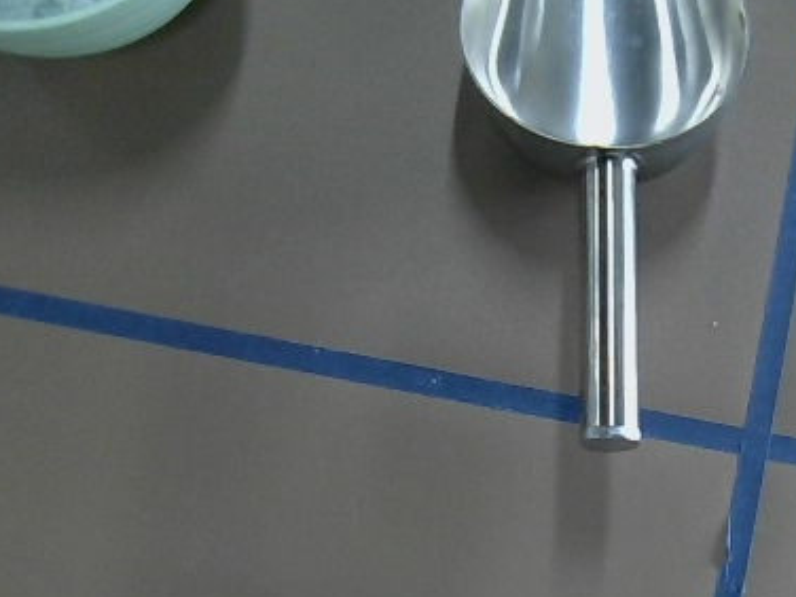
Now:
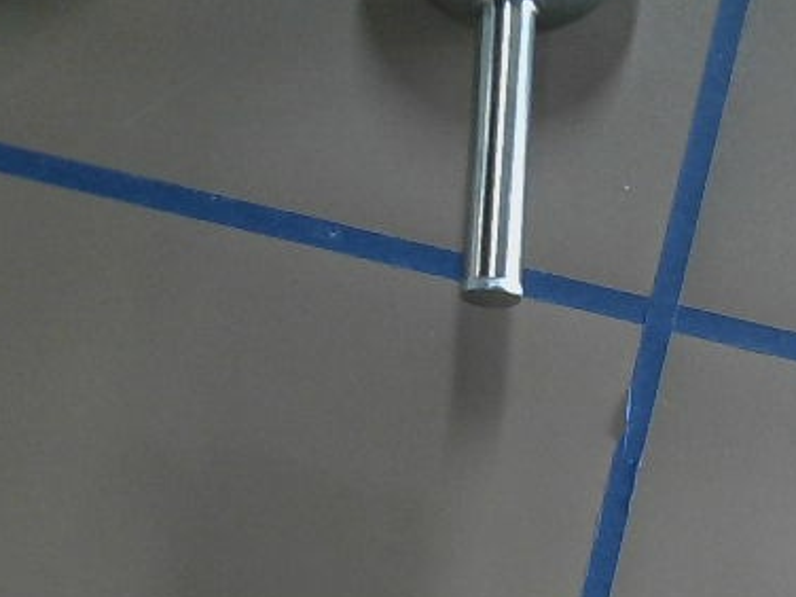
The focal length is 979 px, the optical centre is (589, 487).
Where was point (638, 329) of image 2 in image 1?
[734, 458]
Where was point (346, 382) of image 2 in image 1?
[451, 524]
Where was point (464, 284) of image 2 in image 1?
[583, 431]
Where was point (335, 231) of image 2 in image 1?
[436, 378]
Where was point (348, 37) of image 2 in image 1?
[441, 192]
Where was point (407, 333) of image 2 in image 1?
[509, 473]
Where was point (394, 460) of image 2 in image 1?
out of view
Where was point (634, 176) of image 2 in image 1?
[721, 312]
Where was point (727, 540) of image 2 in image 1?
out of view
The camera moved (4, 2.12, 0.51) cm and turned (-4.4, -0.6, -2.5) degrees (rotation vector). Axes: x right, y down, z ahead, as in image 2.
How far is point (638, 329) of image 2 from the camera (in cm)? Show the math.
Match in image 1: (734, 458)
Lens distortion: small
Corrected for the turn = (734, 458) rotated by (4.4, 0.6, 2.5) degrees = (748, 389)
Shift in x = 748 − 638 = 110 px
Pixels from centre = 748 − 589 = 159 px
Depth = (focal length × move right − pixels from centre × move ahead) ÷ shift = (979 × 4 − 159 × 0.51) ÷ 110 = (3916 − 81.09) ÷ 110 = 3834.91 ÷ 110 = 34.9 cm
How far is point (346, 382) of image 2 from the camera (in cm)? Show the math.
Match in image 1: (451, 524)
Lens distortion: small
Corrected for the turn = (451, 524) rotated by (4.4, 0.6, 2.5) degrees = (462, 443)
Shift in x = 462 − 346 = 116 px
Pixels from centre = 462 − 589 = -127 px
Depth = (focal length × move right − pixels from centre × move ahead) ÷ shift = (979 × 4 − (-127) × 0.51) ÷ 116 = (3916 − (-64.77)) ÷ 116 = 3980.77 ÷ 116 = 34.3 cm
